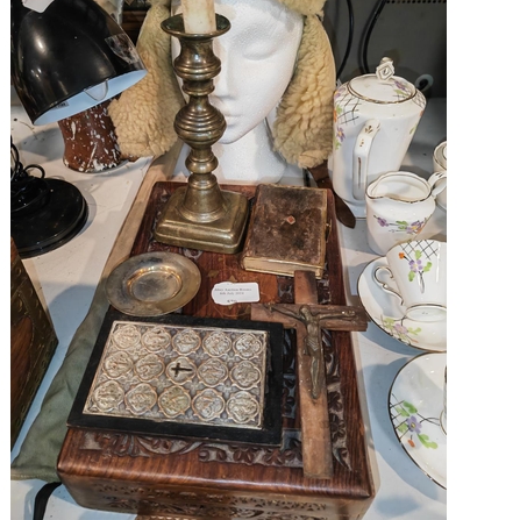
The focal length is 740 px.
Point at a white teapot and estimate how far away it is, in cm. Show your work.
Position in the image: (371, 130)
Edge pixels: (347, 202), (392, 62)
Apparent span = √((392 − 347)² + (202 − 62)²) = 147 px
Actual span ≈ 16.5 cm
Distance = focal length × actual span ÷ apparent span = 740 × 16.5 ÷ 147 = 83.1 cm
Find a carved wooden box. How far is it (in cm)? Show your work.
Position in the image: (27, 343)
Edge pixels: (11, 446), (13, 241)
Apparent span = √((13 − 11)² + (446 − 241)²) = 205 px
Actual span ≈ 19.8 cm
Distance = focal length × actual span ÷ apparent span = 740 × 19.8 ÷ 205 = 71.5 cm
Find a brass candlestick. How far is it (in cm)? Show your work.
Position in the image: (201, 132)
Edge pixels: (180, 15), (206, 250)
Apparent span = √((206 − 180)² + (250 − 15)²) = 236 px
Actual span ≈ 24.4 cm
Distance = focal length × actual span ÷ apparent span = 740 × 24.4 ÷ 236 = 76.5 cm
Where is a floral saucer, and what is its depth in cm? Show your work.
Position in the image: (421, 413)
Edge pixels: (417, 356), (436, 483)
Apparent span = √((436 − 417)² + (483 − 356)²) = 128 px
Actual span ≈ 11.8 cm
Distance = focal length × actual span ÷ apparent span = 740 × 11.8 ÷ 128 = 68.2 cm
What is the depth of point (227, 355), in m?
0.651
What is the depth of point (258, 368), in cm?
64.1
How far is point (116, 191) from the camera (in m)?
1.009
